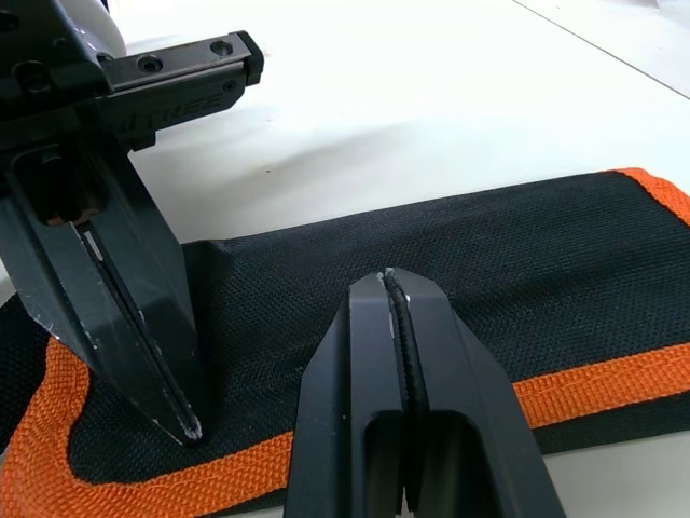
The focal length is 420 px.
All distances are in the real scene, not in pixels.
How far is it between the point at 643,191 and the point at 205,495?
0.499 ft

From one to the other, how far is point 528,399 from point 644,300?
1.78 inches

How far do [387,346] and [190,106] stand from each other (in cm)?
9.0

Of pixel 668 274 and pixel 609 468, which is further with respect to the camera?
pixel 668 274

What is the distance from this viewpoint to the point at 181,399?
0.090m

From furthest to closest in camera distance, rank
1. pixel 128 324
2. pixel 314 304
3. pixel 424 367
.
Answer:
pixel 314 304 → pixel 128 324 → pixel 424 367

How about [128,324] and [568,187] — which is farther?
[568,187]

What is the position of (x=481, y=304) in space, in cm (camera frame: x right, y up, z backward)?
(3.6, -1.3, -11.1)

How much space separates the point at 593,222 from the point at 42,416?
155 mm

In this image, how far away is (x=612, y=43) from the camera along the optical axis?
221mm

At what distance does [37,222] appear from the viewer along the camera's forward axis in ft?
0.298

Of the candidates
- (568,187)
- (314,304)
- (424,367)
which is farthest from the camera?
(568,187)

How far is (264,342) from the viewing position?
10.4cm

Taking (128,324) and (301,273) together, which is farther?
(301,273)

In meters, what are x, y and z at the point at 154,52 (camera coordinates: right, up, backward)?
(-0.048, 0.052, -0.106)

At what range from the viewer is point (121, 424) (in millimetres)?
93

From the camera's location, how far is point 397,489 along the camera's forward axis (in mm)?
61

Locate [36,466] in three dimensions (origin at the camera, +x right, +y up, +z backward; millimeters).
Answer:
(-65, -44, -88)

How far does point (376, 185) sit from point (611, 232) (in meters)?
0.076

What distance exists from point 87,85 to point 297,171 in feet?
0.249

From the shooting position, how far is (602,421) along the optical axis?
0.302ft

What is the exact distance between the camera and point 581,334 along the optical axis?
0.103 m

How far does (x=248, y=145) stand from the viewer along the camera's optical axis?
6.64 inches
